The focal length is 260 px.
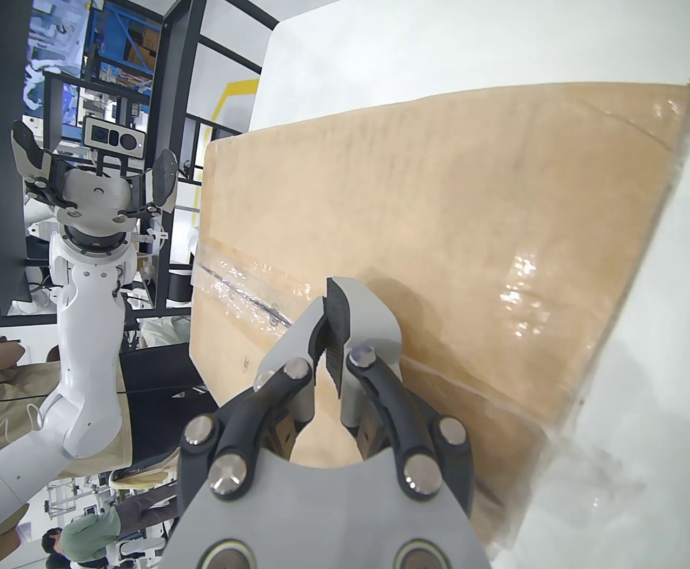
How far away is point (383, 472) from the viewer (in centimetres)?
5.9

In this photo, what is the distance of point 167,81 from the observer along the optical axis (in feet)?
1.99

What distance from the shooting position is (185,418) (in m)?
0.72

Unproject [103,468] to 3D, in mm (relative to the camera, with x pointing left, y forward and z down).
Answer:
(576, 566, 440)

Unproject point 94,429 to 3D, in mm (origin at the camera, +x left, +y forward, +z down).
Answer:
(408, 390, 237)

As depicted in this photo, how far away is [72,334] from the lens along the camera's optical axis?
0.33 m

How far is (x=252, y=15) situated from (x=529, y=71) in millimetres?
672

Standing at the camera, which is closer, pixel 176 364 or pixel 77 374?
pixel 77 374

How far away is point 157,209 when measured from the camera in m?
0.26

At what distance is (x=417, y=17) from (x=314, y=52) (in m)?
0.19

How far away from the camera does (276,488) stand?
5.4 centimetres

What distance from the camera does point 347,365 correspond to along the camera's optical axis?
8.0 centimetres

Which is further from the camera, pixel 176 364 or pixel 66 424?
pixel 176 364

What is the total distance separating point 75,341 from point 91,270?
0.376 ft

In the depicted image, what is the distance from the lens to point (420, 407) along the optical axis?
0.255ft

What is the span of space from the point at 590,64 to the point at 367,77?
9.19 inches

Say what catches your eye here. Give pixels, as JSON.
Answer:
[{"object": "box", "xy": [432, 215]}, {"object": "tape", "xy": [243, 296]}]

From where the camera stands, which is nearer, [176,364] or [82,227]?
[82,227]
